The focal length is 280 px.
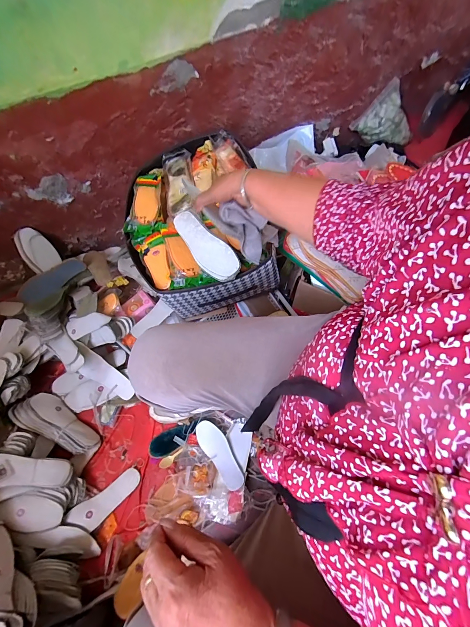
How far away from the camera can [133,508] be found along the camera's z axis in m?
0.687

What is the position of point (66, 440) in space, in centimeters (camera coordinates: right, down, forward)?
(-44.5, 33.1, 72.9)

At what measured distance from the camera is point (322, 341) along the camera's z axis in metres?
0.276

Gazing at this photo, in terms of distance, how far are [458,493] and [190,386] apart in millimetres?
289

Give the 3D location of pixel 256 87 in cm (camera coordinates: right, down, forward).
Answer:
(6.8, -72.6, 86.6)

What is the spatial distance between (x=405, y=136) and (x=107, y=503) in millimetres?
1690

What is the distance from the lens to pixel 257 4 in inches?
27.65

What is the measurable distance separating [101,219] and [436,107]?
148.0 cm

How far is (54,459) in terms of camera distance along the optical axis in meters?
0.681

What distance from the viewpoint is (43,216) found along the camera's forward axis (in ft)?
2.864

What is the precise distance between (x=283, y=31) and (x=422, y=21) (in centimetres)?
56.4

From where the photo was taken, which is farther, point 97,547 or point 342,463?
point 97,547

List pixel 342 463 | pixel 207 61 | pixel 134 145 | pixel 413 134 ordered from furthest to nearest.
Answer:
pixel 413 134
pixel 134 145
pixel 207 61
pixel 342 463

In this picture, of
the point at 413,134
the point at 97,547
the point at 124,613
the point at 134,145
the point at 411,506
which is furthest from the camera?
the point at 413,134

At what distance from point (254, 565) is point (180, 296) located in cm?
47.0

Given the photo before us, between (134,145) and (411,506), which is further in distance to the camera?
(134,145)

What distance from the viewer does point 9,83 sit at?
1.983ft

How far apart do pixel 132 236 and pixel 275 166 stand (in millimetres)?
615

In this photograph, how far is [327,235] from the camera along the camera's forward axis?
1.238 feet

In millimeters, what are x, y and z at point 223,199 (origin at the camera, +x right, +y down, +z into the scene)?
(-20, -202, 481)

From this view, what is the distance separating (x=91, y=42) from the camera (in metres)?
0.619

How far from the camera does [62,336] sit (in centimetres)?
78.5
